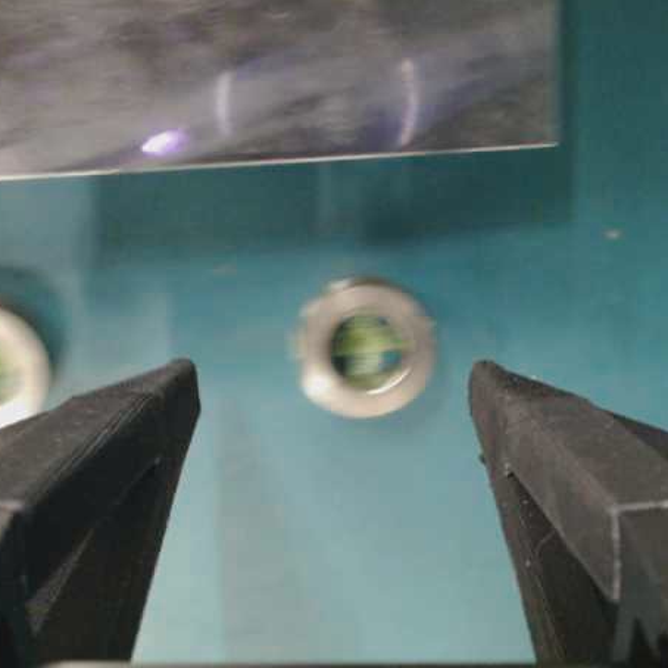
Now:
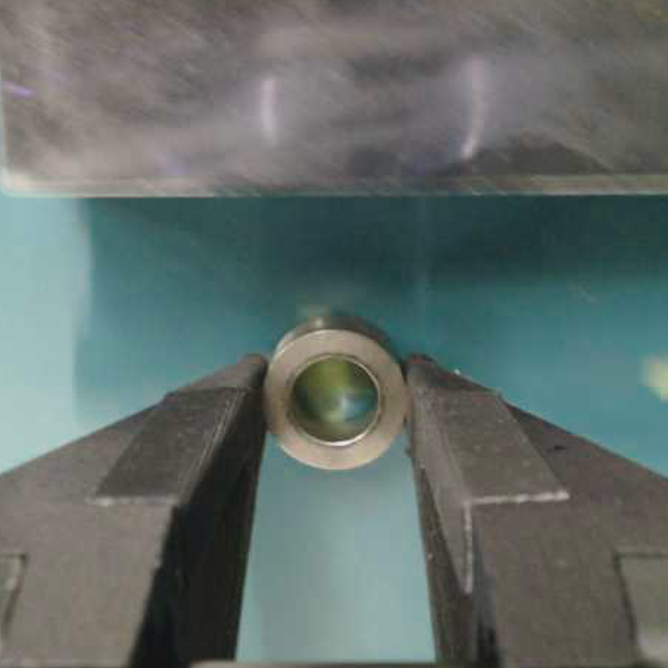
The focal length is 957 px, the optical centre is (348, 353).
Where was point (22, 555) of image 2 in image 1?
out of view
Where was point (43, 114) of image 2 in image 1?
out of view
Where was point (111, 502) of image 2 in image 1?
on the gripper
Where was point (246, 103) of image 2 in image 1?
out of view
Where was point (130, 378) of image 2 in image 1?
out of view
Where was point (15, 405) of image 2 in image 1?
out of view
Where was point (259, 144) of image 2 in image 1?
out of view
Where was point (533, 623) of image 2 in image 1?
on the gripper
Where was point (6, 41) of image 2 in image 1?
out of view
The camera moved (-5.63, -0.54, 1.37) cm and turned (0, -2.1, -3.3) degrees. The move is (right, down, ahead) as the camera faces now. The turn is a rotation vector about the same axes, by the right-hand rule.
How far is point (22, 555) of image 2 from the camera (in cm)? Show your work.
Match in image 1: out of view, so can't triangulate
Depth ≈ 8.1 cm
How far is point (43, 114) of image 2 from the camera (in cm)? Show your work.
Match in image 1: out of view, so can't triangulate
Depth ≈ 13.4 cm
